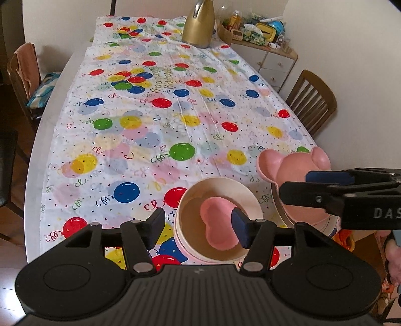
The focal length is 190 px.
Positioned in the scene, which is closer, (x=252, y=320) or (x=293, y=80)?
(x=252, y=320)

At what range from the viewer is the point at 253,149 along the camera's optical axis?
0.432m

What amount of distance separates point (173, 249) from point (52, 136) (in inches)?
13.97

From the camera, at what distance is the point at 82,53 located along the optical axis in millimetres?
559

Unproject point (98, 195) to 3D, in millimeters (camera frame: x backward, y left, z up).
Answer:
(-286, 170, -49)

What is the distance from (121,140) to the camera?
14.25 inches

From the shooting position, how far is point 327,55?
846 mm

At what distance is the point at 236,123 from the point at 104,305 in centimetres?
48.0

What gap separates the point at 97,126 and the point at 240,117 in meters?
0.363

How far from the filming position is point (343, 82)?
31.79 inches

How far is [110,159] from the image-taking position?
13.03 inches

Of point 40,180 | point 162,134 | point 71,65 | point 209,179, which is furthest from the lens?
point 71,65

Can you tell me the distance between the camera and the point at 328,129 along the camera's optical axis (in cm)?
102.0

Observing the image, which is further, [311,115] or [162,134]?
[311,115]

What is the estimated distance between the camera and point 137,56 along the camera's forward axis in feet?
1.926

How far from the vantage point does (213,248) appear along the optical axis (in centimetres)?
22.4

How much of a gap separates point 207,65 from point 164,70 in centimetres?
18.9

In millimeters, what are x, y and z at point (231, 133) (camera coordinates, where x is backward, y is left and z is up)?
(-445, -81, 81)

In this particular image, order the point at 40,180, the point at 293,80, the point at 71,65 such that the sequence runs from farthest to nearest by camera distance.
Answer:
the point at 293,80
the point at 71,65
the point at 40,180

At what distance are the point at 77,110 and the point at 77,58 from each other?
1.206ft

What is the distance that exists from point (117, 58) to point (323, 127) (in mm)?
1257

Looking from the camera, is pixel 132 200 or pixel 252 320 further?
pixel 132 200

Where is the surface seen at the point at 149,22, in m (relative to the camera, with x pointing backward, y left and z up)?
(-0.765, 0.263, 0.778)
